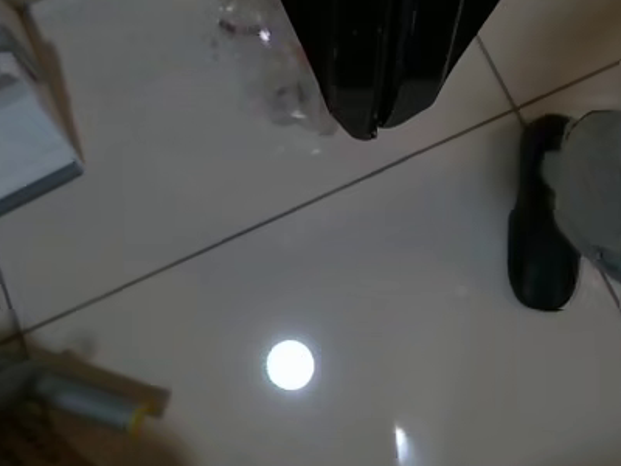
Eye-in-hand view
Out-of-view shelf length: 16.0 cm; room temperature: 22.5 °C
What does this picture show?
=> It shows a shiny, pale tiled floor seen from above, with black gripper jaws at the top, clear crinkled plastic beside them, a dark shoe or slipper at the right and other objects along the left edge.
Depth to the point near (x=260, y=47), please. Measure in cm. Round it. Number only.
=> 64
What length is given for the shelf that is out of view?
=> 16.0 cm
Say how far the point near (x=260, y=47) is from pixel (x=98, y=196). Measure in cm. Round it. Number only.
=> 23
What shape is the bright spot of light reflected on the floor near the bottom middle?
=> The bright spot is round.
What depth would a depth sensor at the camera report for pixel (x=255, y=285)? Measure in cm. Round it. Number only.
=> 65
